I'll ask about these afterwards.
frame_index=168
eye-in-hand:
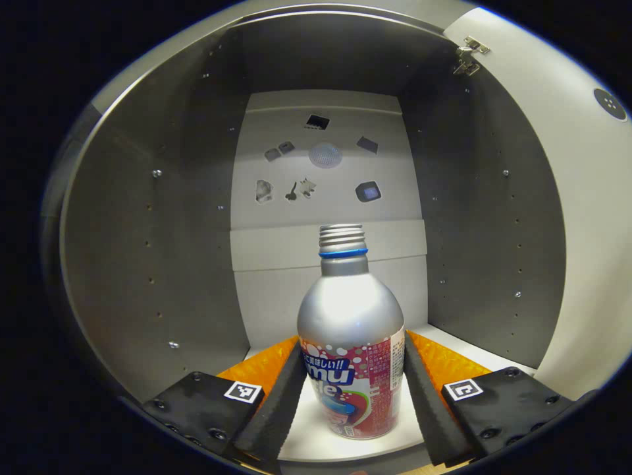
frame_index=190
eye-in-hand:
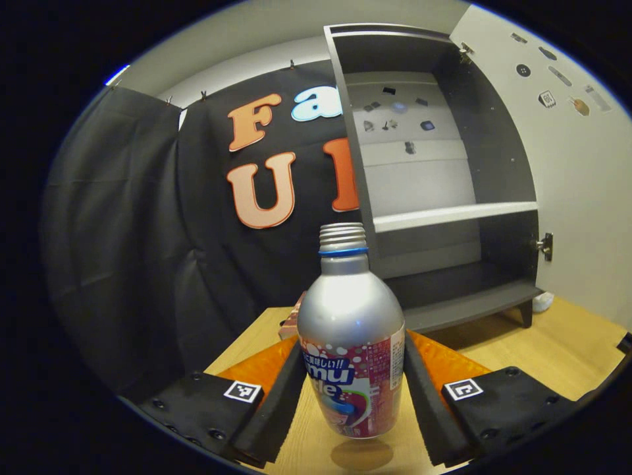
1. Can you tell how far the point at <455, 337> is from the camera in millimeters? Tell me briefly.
Close to 367 millimetres.
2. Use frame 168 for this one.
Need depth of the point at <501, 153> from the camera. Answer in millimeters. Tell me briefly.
Somewhere near 155 millimetres.
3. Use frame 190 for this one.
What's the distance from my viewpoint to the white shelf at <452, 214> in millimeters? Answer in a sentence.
It's 268 millimetres away.
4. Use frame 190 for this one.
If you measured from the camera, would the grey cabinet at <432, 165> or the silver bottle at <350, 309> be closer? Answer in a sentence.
The closer one is the silver bottle.
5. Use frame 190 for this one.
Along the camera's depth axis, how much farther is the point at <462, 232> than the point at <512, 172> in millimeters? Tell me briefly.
About 200 millimetres further away.
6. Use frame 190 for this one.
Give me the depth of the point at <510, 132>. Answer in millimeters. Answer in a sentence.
That's 251 millimetres.
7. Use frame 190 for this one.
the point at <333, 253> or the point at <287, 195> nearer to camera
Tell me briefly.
The point at <333, 253>.
